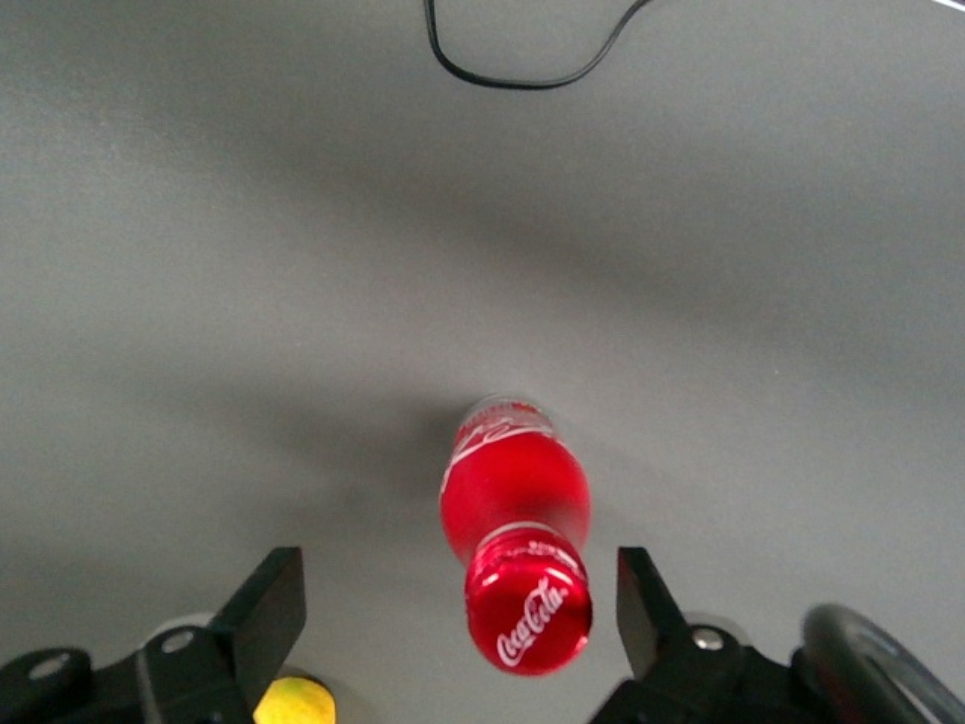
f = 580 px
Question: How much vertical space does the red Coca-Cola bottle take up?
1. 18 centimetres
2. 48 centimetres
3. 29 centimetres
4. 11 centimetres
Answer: 1.

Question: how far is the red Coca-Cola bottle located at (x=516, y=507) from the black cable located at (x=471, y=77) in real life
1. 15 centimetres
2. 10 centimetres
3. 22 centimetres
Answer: 3.

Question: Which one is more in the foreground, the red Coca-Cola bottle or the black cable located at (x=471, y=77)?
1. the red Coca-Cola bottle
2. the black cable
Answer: 1.

